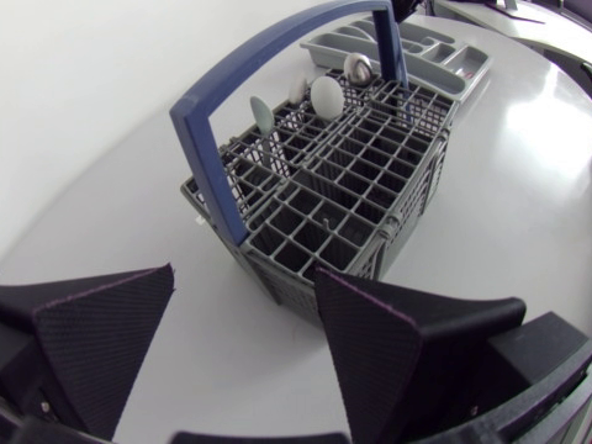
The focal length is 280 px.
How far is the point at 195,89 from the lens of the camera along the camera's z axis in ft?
0.353

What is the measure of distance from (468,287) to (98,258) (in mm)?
473

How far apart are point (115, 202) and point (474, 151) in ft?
1.872

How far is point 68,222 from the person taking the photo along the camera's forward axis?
404 millimetres

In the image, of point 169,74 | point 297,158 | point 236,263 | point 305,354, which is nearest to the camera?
point 297,158

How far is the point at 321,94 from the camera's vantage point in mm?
211

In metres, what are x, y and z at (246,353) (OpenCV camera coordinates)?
(-0.043, 0.124, 0.239)

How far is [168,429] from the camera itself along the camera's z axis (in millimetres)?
195

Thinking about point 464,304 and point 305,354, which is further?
point 305,354

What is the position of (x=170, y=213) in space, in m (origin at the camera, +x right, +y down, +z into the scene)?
(-0.174, -0.010, 0.362)

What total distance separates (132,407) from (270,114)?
325mm

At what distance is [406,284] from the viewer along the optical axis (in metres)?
0.251

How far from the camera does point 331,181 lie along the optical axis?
182mm

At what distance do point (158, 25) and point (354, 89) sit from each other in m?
0.526

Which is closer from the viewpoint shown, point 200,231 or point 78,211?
point 200,231

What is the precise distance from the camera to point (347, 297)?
7.8cm

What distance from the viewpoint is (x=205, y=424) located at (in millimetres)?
199

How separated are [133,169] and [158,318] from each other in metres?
0.457

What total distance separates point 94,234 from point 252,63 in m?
0.414

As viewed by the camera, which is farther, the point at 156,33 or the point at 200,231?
the point at 156,33

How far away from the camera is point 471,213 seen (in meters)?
0.278

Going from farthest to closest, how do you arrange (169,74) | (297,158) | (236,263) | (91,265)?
(169,74) > (91,265) > (236,263) > (297,158)

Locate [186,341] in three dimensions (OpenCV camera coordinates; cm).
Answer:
(-10.7, 12.4, 25.2)
